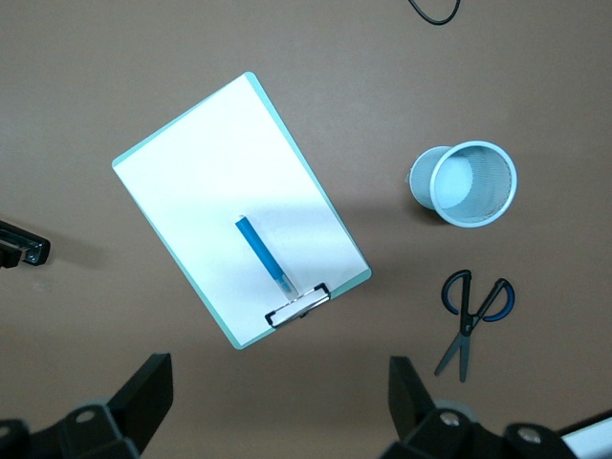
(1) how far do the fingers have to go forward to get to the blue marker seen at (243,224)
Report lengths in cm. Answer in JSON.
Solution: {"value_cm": 32.4}
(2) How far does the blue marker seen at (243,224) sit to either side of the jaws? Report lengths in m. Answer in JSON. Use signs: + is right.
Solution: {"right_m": -0.071}
